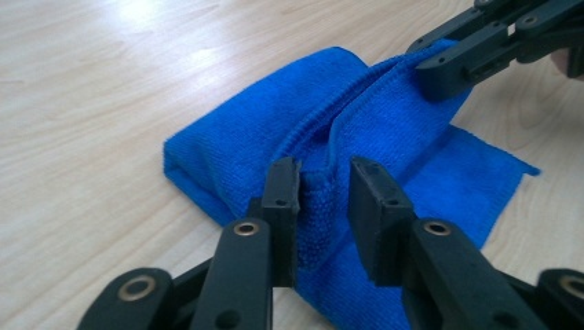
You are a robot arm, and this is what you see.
In terms of distance to the camera, between pixel (379, 270) and pixel (91, 26) the larger belongs to pixel (91, 26).
Of pixel (327, 139) and pixel (83, 135), nearest the camera position is pixel (327, 139).
Pixel (131, 150) sits 17.5cm from the camera.
The range from the camera to pixel (420, 168) is 17.2cm.
In this image, the depth of pixel (252, 139) is roughly 15.5cm.
